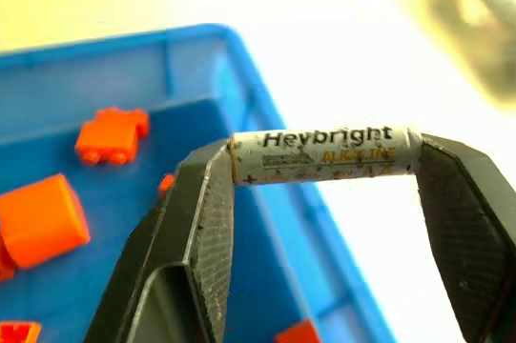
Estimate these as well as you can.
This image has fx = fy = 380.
1. Reading the objects left to right like words in a sentence, does the small orange plastic brick at pixel <41, 215> come after or before the battery at pixel <282, 155>?
Before
2. Treating the image as a 2D array with row 0 at the bottom, is the battery at pixel <282, 155> in a higher-numbered row than the small orange plastic brick at pixel <41, 215>?
Yes
3. If the photo is flipped horizontally, on which side of the battery at pixel <282, 155> would the small orange plastic brick at pixel <41, 215> appear: left or right?
Right
4. For a time-of-flight sensor at the lens, would the battery at pixel <282, 155> or the small orange plastic brick at pixel <41, 215> return its echo later? Answer the battery at pixel <282, 155> or the small orange plastic brick at pixel <41, 215>.
The small orange plastic brick
